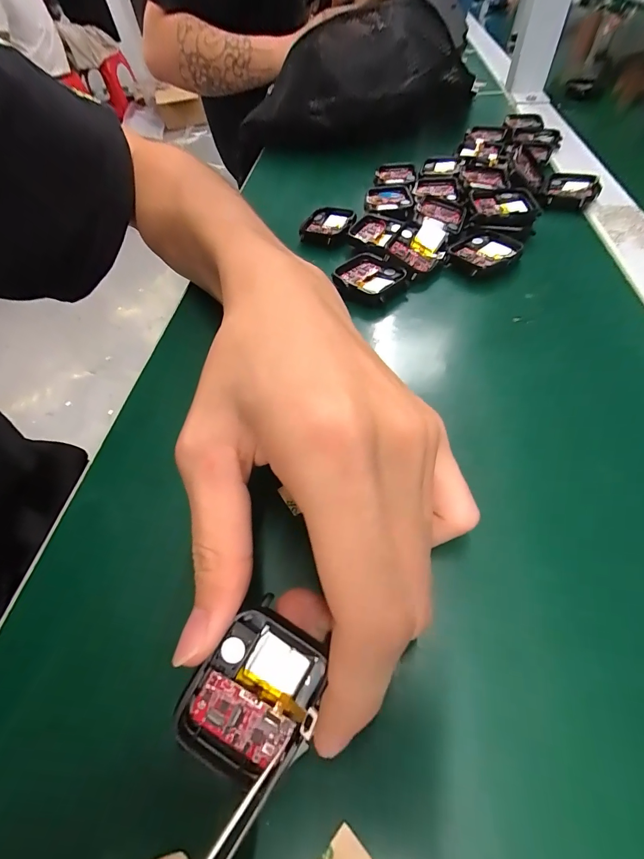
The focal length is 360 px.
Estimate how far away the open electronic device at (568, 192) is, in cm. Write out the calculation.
Opposite edges: (544, 189), (600, 193)
Real span ≈ 4.4 cm
Span in pixels = √((600 − 544)² + (193 − 189)²) = 56 px
Distance = focal length × real span ÷ span in pixels = 360 × 4.4 ÷ 56 = 28.3 cm
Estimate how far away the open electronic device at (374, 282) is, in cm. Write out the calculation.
Opposite edges: (332, 279), (407, 279)
Real span ≈ 5.1 cm
Span in pixels = 407 − 332 = 75 px
Distance = focal length × real span ÷ span in pixels = 360 × 5.1 ÷ 75 = 24.5 cm
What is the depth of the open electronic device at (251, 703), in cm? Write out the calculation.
Opposite edges: (299, 629), (213, 767)
Real span ≈ 5.1 cm
Span in pixels = √((299 − 213)² + (767 − 629)²) = 163 px
Distance = focal length × real span ÷ span in pixels = 360 × 5.1 ÷ 163 = 11.3 cm
